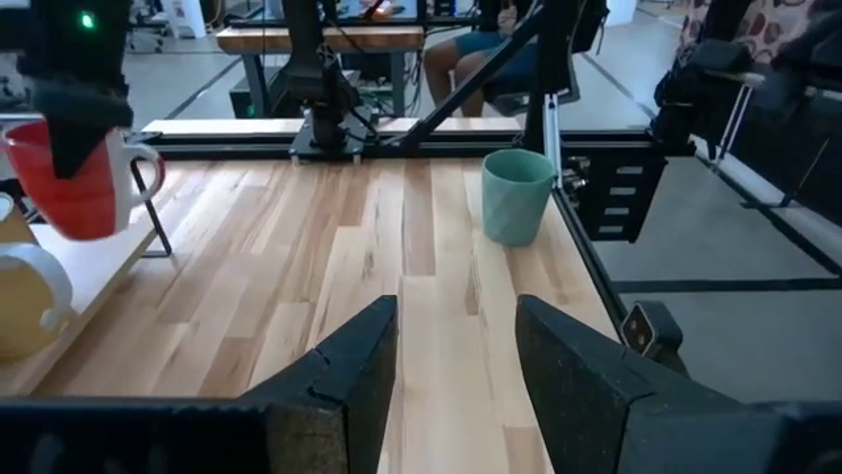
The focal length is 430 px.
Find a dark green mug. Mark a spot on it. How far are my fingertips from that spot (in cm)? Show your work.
Where the fingertips would meet: at (463, 315), depth ~ 11.0 cm
Dark green mug: at (519, 171), depth ~ 55.9 cm
Ahead = object depth - fingertip depth = 55.9 - 11.0 = 44.9 cm
Right of the fingertips ~ 11.5 cm
Down from the fingertips ~ -11.0 cm
Total distance = sqrt(ahead**2 + right**2 + down**2) = sqrt(44.9**2 + 11.5**2 + (-11.0)**2) = 47.6 cm
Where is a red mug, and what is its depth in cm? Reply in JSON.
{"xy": [86, 203], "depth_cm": 39.4}
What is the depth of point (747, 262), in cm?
186.7
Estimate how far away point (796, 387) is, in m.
1.359
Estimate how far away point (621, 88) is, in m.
3.617
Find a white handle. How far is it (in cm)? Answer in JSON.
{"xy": [28, 254], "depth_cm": 30.9}
